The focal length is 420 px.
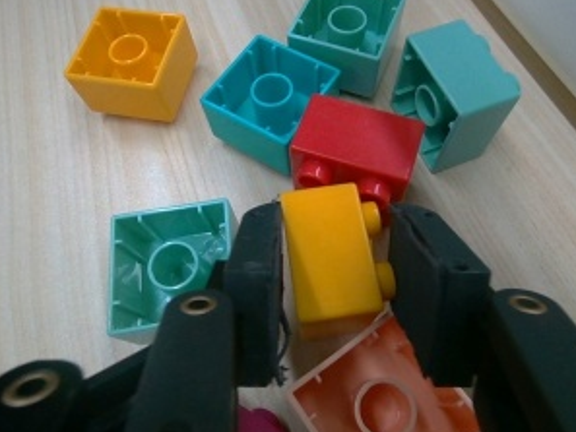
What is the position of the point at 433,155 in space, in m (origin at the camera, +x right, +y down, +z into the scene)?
(0.047, -0.020, 0.135)

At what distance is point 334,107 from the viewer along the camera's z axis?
0.367ft

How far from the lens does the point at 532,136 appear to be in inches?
5.53

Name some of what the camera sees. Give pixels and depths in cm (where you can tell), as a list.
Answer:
- yellow brick (328,254)
- orange brick (130,62): 13.8 cm
- red brick (357,144): 10.7 cm
- salmon brick (381,400): 9.2 cm

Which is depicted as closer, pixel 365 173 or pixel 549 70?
pixel 365 173

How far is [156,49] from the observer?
5.92 inches

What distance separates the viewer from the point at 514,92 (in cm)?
11.0

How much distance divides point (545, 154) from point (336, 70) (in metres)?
0.076

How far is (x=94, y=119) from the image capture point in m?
0.155

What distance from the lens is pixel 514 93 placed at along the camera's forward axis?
110mm

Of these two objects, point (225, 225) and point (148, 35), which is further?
point (148, 35)

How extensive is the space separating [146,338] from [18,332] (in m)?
0.046

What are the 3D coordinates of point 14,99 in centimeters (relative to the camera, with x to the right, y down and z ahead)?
(-10.4, -4.5, 16.2)

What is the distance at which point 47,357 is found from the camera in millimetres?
122

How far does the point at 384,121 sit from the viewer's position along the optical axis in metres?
0.109

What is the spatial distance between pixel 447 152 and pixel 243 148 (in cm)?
6.4

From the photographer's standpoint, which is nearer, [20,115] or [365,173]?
[365,173]
